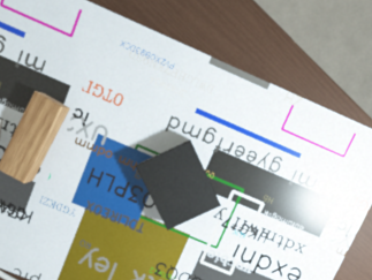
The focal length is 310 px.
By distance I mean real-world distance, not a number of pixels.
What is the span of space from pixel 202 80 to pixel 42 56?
17.2 cm

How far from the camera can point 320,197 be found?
349 mm

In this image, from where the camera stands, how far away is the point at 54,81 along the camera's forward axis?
0.345 metres

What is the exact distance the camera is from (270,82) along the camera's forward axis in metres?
0.347

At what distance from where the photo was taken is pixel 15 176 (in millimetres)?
326

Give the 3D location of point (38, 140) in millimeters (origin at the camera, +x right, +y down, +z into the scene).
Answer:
(-153, 1, 324)

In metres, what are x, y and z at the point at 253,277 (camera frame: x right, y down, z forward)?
(0.081, 0.163, 0.352)

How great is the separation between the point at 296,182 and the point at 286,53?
14.3 centimetres

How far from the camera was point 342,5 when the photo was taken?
125.4cm

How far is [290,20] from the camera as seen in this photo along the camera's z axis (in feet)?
4.120

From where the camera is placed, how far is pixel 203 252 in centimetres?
35.1

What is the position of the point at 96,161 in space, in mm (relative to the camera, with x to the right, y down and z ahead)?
(-101, 25, 348)

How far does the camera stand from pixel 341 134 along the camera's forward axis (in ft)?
1.139

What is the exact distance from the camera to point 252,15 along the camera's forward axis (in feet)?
1.133
